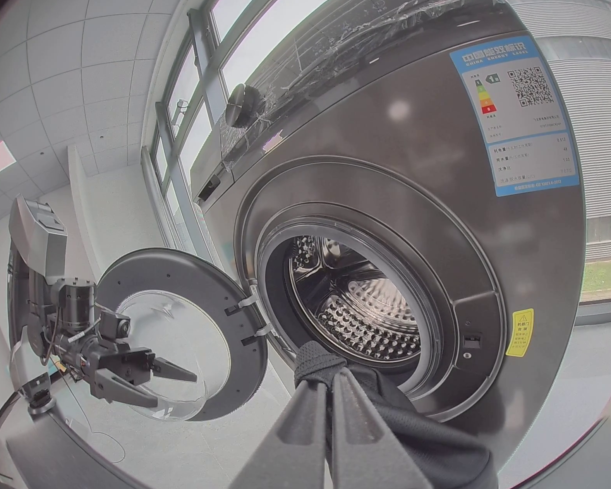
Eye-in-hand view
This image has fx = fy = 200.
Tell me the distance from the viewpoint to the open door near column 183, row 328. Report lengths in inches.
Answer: 14.4 inches.
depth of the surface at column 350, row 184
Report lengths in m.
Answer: 0.188 metres.
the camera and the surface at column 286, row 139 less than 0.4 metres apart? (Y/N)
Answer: Y.
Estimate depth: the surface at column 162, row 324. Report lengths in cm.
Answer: 35.5 centimetres.
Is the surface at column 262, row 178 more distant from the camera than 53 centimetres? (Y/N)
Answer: N.
